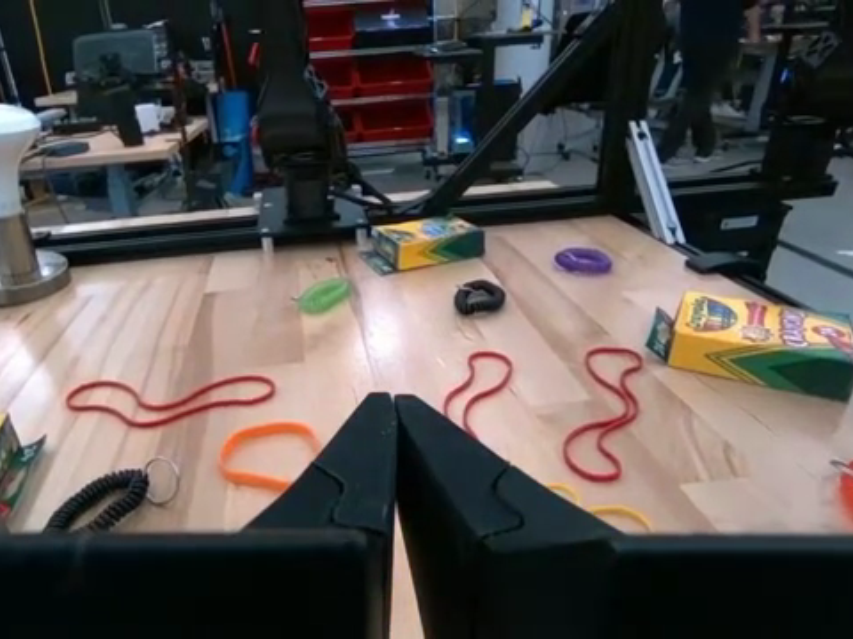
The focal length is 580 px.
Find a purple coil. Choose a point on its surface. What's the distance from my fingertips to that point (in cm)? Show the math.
Where the fingertips would meet: pixel (395, 425), depth ≈ 11.0 cm
Purple coil: pixel (580, 260), depth ≈ 54.9 cm
Forward = object depth - fingertip depth = 54.9 - 11.0 = 43.9 cm
Right of the fingertips ≈ 21.8 cm
Down from the fingertips ≈ -8.1 cm
Straight-line distance = √(forward² + right² + down²) = √(43.9² + 21.8² + (-8.1)²) = 49.7 cm
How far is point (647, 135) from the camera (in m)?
0.633
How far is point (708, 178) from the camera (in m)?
0.717
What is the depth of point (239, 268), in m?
0.611
